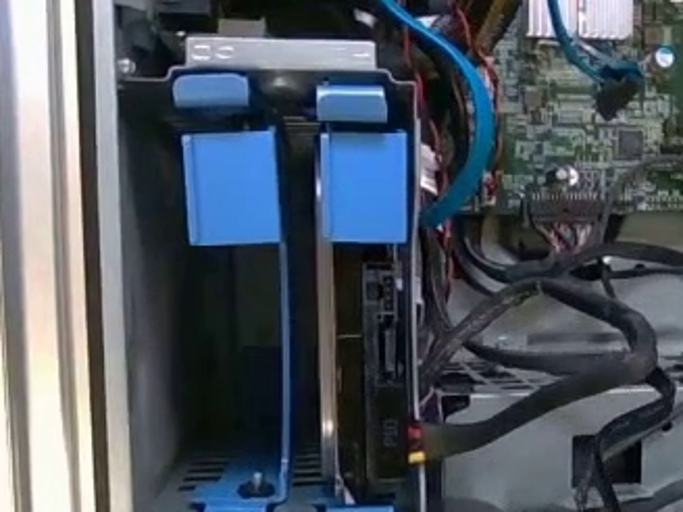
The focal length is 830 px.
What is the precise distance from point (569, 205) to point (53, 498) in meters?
0.240

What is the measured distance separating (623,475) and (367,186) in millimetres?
138

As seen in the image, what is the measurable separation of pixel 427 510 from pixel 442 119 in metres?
0.131

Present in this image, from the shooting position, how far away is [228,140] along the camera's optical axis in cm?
19.8

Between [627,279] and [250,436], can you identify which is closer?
[250,436]

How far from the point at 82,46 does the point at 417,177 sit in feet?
0.261

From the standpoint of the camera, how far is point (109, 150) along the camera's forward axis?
0.185m

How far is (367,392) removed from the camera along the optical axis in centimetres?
20.3

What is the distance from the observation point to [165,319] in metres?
0.250

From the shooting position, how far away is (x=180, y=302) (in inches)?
10.78

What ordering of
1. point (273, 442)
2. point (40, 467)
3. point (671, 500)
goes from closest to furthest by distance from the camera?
point (671, 500) → point (273, 442) → point (40, 467)

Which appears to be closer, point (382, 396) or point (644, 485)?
point (382, 396)

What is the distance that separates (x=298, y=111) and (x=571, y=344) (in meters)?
0.194

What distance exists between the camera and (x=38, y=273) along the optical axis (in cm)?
33.9

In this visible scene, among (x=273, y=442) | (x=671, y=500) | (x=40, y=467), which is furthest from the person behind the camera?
(x=40, y=467)

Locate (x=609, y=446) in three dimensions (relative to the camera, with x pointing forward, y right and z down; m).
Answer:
(0.257, 0.087, 0.062)

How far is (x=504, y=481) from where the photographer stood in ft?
0.843

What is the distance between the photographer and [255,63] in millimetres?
199

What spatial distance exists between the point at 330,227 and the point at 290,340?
0.048 meters

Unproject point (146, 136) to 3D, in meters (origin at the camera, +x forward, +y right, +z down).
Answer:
(0.212, -0.047, -0.029)

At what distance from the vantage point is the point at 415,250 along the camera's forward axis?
0.208 m

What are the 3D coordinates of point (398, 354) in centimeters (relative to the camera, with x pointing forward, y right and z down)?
(20.5, 1.5, 2.5)

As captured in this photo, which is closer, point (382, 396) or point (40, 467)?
point (382, 396)
